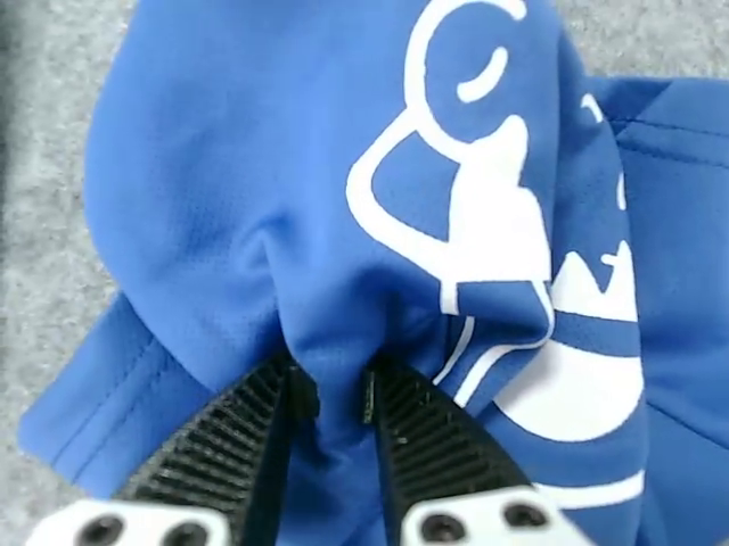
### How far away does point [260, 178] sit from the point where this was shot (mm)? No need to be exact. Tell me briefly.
It's 119 millimeters away.

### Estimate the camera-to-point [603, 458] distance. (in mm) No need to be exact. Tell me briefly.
114 millimeters.

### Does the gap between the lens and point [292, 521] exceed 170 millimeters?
No.

